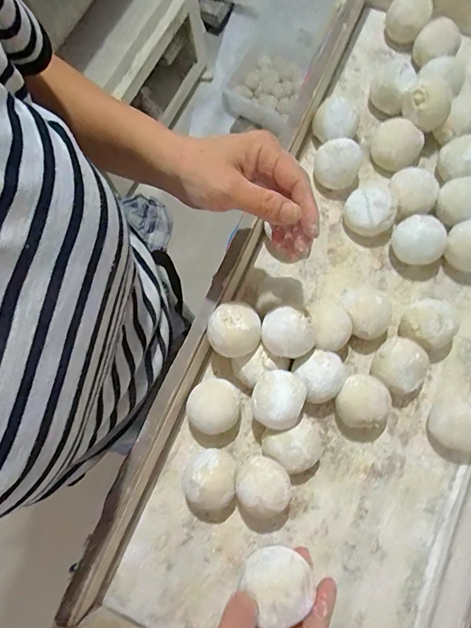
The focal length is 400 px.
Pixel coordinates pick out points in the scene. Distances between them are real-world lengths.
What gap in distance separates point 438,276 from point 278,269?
18.4 centimetres

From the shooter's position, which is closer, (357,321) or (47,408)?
(47,408)

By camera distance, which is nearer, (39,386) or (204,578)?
(39,386)

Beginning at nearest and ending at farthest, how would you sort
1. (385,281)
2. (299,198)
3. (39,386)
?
1. (39,386)
2. (299,198)
3. (385,281)

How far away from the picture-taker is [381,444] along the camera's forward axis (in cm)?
41.0

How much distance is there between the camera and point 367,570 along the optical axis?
377mm

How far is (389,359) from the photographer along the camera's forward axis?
1.290ft

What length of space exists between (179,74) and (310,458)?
1.689 m

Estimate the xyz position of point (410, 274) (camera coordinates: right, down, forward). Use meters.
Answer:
(0.203, -0.045, 0.468)

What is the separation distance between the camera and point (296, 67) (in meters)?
1.489

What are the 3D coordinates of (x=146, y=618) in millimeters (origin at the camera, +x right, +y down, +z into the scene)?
(-85, 292, 362)

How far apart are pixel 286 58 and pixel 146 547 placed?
5.407ft

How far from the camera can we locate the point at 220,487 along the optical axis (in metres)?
0.361

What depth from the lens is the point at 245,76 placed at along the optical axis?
1522 millimetres

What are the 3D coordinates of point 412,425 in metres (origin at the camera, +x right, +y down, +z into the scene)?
(0.185, 0.117, 0.411)

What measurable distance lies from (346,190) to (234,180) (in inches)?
8.89

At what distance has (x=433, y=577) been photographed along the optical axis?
372 mm

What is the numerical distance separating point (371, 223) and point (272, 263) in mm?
118

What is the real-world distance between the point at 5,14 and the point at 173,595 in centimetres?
48.2

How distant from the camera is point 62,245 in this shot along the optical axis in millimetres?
238

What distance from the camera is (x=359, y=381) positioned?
15.61 inches

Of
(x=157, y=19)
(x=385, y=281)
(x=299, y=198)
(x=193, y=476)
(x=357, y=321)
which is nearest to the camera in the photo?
(x=299, y=198)

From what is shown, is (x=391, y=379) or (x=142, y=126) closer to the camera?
(x=142, y=126)
